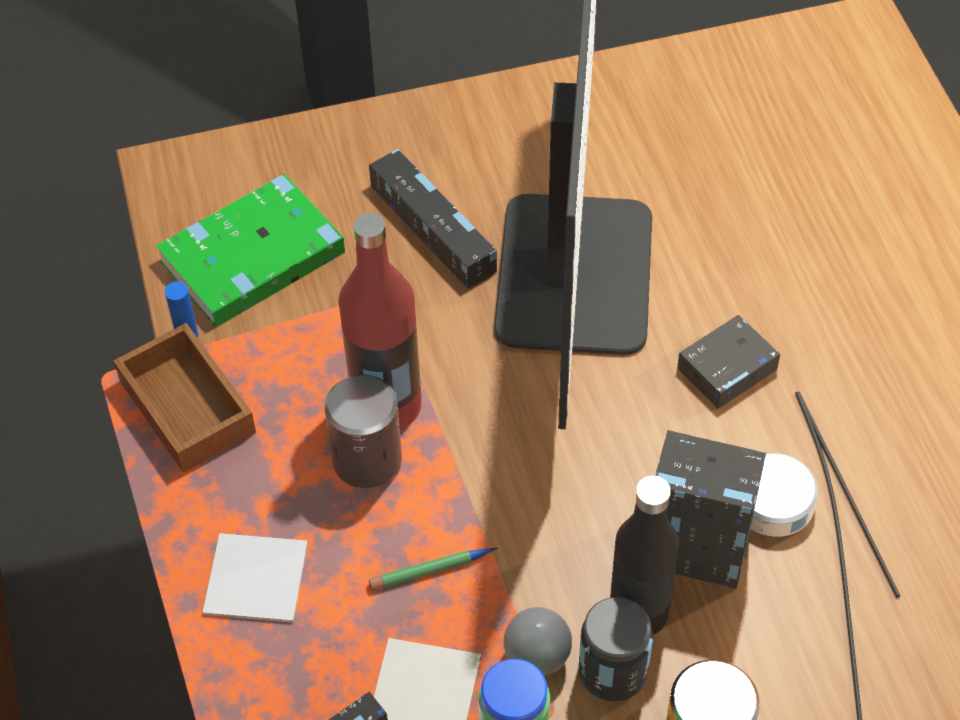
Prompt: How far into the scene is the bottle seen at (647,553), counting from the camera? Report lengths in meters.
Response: roughly 1.69 m

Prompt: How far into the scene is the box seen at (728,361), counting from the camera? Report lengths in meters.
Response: roughly 1.97 m

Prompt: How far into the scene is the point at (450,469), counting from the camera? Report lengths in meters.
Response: roughly 1.93 m

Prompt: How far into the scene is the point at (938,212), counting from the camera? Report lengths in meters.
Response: roughly 2.13 m

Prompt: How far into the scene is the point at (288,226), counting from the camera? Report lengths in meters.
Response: roughly 2.09 m

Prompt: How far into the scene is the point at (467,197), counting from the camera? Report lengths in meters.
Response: roughly 2.15 m

